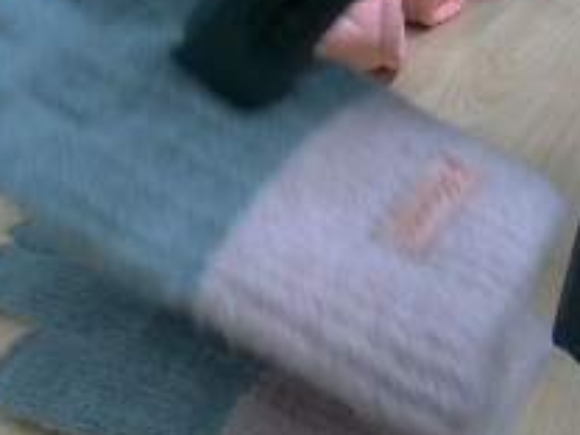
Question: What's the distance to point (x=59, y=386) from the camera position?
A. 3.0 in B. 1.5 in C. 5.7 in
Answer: C

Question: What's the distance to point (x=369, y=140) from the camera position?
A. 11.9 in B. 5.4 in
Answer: B

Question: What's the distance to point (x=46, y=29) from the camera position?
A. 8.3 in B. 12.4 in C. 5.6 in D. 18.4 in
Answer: C

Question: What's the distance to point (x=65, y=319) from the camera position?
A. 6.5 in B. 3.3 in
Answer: A

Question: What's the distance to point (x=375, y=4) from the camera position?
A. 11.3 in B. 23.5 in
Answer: A

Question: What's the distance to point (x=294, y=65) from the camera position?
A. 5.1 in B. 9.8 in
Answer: A

